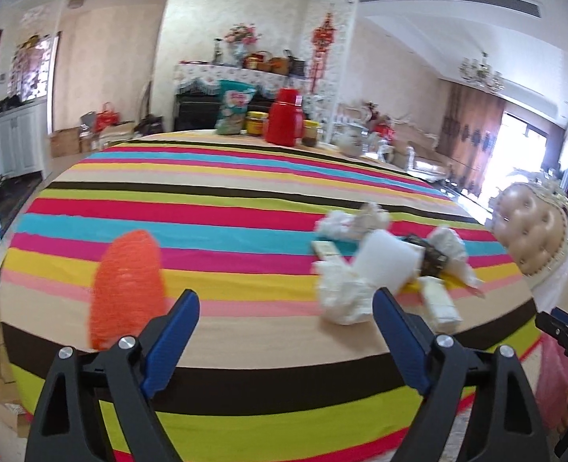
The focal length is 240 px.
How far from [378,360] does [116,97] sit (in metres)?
4.34

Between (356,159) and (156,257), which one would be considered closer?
(156,257)

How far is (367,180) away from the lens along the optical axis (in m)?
0.74

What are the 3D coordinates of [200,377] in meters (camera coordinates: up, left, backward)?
(-0.122, 0.070, -0.169)

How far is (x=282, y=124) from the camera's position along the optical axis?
2.907 feet

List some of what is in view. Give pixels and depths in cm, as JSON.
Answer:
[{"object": "orange sleeve", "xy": [127, 284], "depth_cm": 16.7}]

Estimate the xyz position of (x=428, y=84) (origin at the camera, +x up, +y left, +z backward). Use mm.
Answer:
(3223, -3185, -3964)

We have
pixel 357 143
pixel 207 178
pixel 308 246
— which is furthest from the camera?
pixel 357 143

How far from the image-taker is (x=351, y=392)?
0.581 ft

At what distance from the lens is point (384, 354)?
0.713 feet

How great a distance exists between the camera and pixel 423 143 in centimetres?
456.2

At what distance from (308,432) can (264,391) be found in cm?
5.1

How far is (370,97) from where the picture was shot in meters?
3.57

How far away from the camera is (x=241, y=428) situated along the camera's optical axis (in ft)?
0.45

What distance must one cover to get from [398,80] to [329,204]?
4643 mm

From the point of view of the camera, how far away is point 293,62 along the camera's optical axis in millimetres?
2463

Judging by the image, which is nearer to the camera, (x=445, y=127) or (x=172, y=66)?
(x=172, y=66)

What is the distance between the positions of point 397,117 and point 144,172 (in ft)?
15.94
